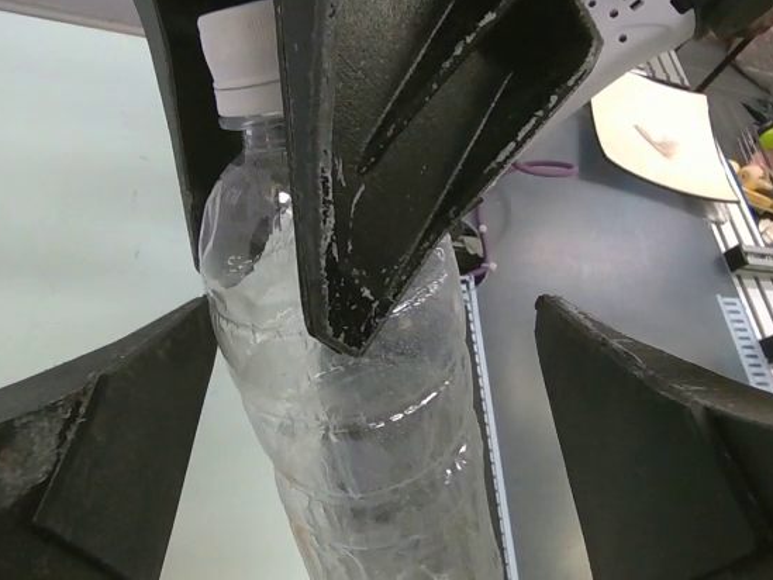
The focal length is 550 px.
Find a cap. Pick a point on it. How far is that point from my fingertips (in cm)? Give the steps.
Where the fingertips would meet: at (374, 311), depth ≈ 14.9 cm
Cap: at (240, 48), depth ≈ 10.1 cm
Ahead = object depth - fingertip depth = 10.1 - 14.9 = -4.8 cm
Right of the fingertips ≈ -2.4 cm
Down from the fingertips ≈ -5.4 cm
Straight-line distance = √(ahead² + right² + down²) = √((-4.8)² + (-2.4)² + (-5.4)²) = 7.6 cm
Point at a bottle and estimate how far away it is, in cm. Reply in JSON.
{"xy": [371, 439], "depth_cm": 12.5}
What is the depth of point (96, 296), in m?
0.455
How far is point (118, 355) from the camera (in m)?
0.102
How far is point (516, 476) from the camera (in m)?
0.486
